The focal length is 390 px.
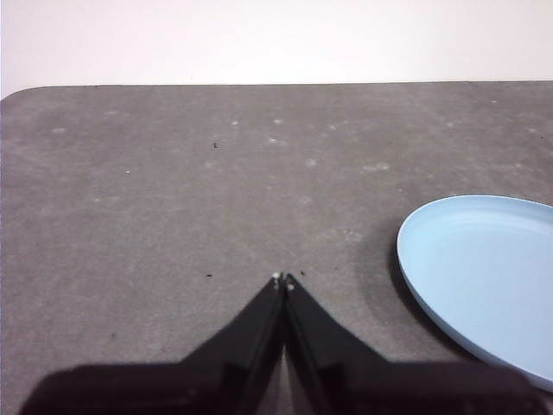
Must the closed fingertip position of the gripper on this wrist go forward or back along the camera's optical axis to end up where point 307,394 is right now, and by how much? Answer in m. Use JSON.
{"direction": "back", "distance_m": 0.047}

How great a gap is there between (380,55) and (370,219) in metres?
0.51

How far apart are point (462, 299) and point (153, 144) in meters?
0.40

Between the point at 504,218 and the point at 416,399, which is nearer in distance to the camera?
the point at 416,399

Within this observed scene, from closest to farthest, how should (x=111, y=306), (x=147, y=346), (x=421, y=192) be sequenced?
1. (x=147, y=346)
2. (x=111, y=306)
3. (x=421, y=192)

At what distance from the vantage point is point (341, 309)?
281 millimetres

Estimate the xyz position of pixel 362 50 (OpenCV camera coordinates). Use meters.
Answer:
(0.154, -0.306, 0.764)

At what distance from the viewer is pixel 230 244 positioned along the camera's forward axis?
0.34 m

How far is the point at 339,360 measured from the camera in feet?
0.26

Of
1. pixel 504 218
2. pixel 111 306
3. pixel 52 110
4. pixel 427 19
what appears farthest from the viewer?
pixel 427 19

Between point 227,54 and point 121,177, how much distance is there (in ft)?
1.31

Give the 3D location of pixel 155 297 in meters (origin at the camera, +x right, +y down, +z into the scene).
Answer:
(-0.093, 0.065, 0.286)

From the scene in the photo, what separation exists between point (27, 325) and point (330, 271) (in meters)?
0.22

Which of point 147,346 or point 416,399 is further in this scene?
point 147,346

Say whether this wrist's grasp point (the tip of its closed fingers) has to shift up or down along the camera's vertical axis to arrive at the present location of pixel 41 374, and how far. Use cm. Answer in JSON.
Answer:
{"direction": "down", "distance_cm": 7.1}

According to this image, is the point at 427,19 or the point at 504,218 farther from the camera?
the point at 427,19

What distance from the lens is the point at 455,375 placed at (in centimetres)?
5.5

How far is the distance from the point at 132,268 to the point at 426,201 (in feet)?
0.96

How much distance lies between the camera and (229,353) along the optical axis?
8.2cm

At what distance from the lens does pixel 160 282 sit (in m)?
0.30

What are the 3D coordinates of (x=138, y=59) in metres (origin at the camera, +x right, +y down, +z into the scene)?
(-0.263, -0.271, 0.718)

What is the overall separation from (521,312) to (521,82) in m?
0.72

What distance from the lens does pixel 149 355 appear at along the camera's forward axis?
9.63 inches

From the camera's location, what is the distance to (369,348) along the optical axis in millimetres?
83

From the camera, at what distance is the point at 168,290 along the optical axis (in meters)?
0.29

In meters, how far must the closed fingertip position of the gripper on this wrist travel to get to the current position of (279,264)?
0.19

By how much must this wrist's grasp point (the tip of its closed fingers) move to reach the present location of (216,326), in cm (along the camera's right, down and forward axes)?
(-4.5, 5.3, 13.2)
